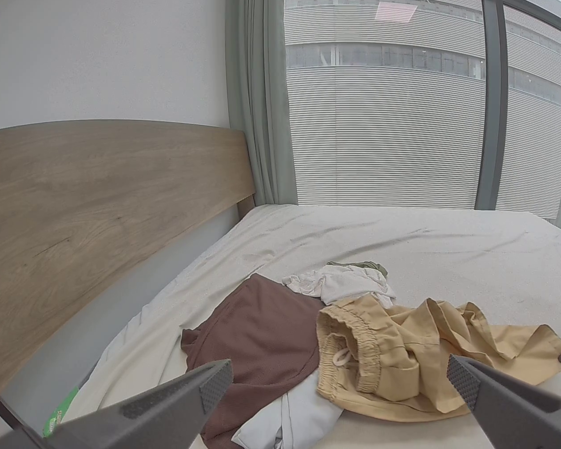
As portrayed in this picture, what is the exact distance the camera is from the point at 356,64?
1.24 meters

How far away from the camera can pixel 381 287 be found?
1.652 feet

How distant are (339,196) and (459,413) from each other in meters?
1.39

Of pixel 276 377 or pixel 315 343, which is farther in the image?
pixel 315 343

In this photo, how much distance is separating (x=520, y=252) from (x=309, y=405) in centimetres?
96.3

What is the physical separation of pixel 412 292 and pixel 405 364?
0.34 metres

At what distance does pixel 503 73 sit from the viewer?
2.859 ft

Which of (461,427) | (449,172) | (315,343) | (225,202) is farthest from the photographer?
(449,172)

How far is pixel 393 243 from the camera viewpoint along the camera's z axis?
2.579 feet

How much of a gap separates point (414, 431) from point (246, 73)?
1.62 m

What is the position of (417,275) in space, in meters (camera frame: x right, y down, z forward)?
(0.389, 0.144, 0.572)

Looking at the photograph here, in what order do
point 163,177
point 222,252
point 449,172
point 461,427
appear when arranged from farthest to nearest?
1. point 449,172
2. point 222,252
3. point 163,177
4. point 461,427

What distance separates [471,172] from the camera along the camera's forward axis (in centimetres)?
123.3

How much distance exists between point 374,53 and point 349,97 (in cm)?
33.7

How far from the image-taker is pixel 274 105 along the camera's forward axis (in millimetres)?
1262

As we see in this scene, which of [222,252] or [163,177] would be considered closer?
[163,177]

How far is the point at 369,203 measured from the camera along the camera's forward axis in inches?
57.60

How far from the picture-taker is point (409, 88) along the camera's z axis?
1196 millimetres

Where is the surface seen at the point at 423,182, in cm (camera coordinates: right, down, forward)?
(93.8, -30.5, 133.8)

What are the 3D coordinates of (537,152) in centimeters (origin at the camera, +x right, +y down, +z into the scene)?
(172.6, -57.4, 94.2)

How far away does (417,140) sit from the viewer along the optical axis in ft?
4.20

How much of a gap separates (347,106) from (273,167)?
606 mm

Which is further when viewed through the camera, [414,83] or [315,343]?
[414,83]
